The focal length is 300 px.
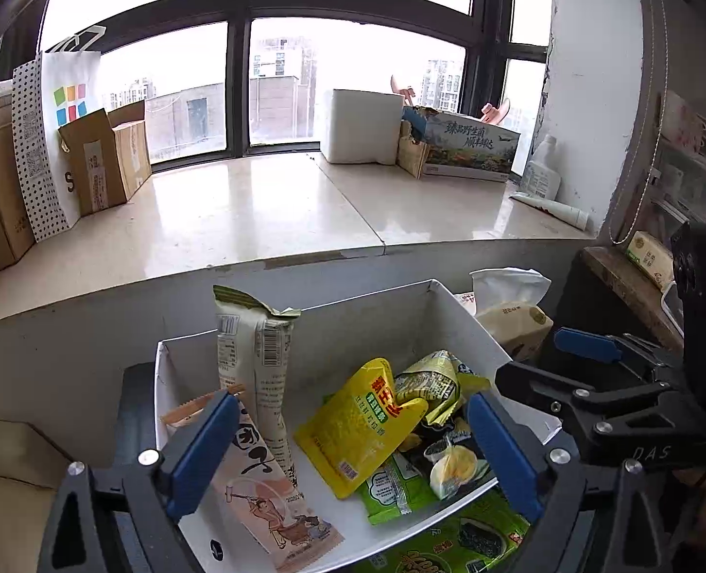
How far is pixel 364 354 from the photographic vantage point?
329mm

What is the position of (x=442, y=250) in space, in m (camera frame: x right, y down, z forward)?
(0.119, -0.049, 0.384)

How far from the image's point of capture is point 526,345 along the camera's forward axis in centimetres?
34.4

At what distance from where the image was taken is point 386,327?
0.320 m

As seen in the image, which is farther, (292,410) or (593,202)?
(593,202)

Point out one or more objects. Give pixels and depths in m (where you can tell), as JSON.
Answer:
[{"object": "pink cartoon packet", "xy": [274, 498], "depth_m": 0.183}, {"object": "tall cream packet", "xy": [254, 352], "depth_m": 0.210}, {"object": "yellow packet", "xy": [361, 425], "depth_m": 0.245}, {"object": "marble window sill", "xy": [245, 226]}, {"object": "wooden shelf", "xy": [624, 275]}, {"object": "white open box", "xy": [342, 323], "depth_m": 0.293}]

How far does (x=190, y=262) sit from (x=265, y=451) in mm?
221

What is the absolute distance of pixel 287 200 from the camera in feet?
1.488

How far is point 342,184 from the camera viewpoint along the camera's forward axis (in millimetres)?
531

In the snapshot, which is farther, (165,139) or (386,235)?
(165,139)

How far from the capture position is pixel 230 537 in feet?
0.586

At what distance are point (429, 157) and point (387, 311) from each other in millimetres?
465

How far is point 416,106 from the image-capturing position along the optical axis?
22.98 inches

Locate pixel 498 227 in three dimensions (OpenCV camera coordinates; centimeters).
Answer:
(23.9, -10.0, 44.7)

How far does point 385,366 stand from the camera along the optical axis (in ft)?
0.872

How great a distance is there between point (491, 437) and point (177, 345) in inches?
9.66

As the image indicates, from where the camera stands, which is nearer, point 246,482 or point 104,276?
point 246,482

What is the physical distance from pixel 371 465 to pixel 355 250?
230mm
